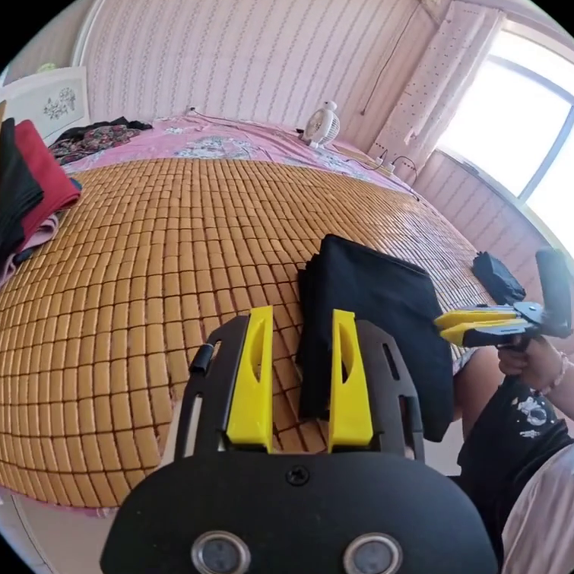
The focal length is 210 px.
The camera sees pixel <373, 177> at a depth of 1.054 m.
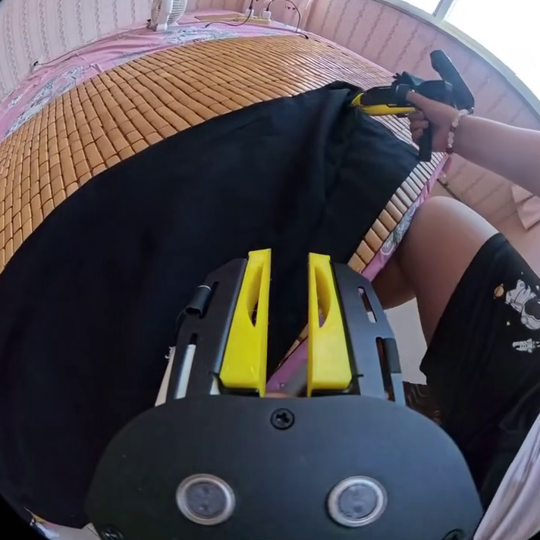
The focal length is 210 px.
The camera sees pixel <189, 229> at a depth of 0.199 m.
